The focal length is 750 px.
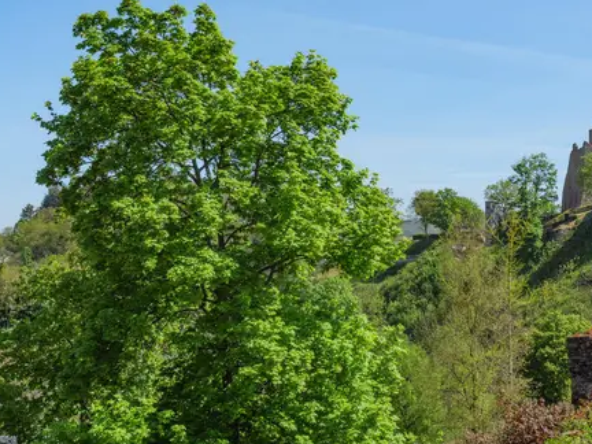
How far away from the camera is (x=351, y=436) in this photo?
14.1 metres

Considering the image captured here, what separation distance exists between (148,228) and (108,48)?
4.71 m

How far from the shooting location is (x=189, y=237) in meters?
14.6

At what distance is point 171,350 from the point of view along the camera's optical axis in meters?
17.0

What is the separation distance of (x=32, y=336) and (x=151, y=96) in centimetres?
569

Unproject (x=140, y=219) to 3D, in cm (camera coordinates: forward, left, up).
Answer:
(1403, 288, 4)

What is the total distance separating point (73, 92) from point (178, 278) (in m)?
5.50

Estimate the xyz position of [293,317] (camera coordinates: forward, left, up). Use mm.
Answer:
(15117, 40, -1896)

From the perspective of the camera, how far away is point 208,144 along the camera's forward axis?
16.1 m

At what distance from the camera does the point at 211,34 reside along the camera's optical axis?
56.7ft

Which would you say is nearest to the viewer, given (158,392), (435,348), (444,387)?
(158,392)

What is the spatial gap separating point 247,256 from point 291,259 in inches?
39.7

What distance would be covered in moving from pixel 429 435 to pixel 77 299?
2114cm

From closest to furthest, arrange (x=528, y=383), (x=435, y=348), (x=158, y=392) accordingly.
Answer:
(x=158, y=392)
(x=528, y=383)
(x=435, y=348)

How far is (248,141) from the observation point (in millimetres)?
15526

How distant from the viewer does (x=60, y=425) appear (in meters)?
13.9

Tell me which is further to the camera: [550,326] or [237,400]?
[550,326]

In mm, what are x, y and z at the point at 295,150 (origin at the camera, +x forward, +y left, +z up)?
(16244, 15, 1554)

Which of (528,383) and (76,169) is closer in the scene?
(76,169)

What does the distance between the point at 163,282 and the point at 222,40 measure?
5900mm

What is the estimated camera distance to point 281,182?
1563 cm

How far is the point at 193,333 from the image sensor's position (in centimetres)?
1536

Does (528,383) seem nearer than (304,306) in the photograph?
No
